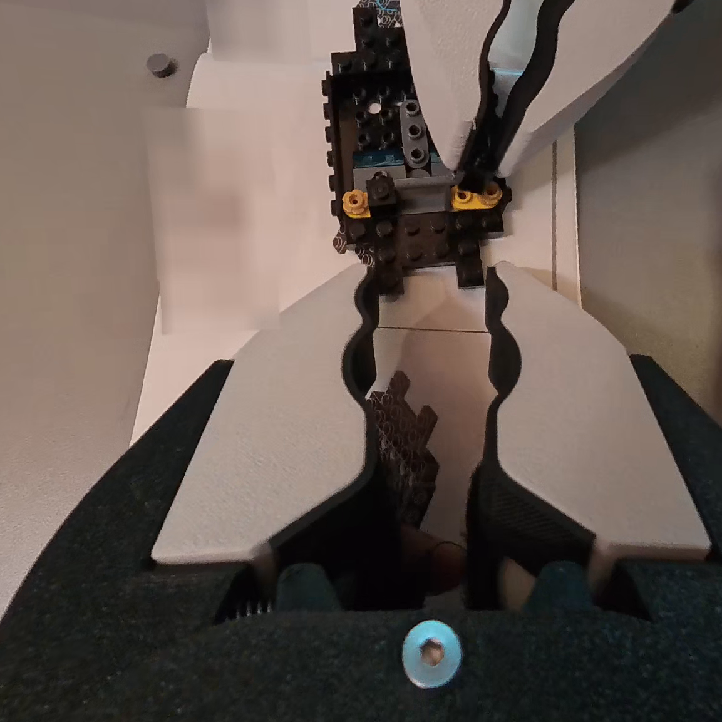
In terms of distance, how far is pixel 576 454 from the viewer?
0.07m

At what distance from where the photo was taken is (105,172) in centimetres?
17.2

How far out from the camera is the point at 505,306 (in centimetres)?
10.7

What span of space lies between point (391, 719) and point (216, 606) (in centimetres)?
2.4

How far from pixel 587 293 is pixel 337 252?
0.262 ft

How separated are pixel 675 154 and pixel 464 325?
0.323 ft

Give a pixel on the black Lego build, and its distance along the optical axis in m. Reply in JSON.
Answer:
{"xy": [405, 242], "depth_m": 0.148}

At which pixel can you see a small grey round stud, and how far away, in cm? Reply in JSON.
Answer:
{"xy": [161, 64], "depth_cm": 17.5}

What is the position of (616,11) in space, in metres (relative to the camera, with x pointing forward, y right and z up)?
(0.097, 0.057, 0.078)

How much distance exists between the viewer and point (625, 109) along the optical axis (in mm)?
159

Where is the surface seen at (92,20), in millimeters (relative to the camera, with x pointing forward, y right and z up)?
(185, -95, 125)

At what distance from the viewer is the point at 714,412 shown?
138mm

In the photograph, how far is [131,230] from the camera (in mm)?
167

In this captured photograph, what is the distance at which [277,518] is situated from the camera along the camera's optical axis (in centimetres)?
7.2

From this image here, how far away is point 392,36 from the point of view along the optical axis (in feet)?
0.49

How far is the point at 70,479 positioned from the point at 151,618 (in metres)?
0.10
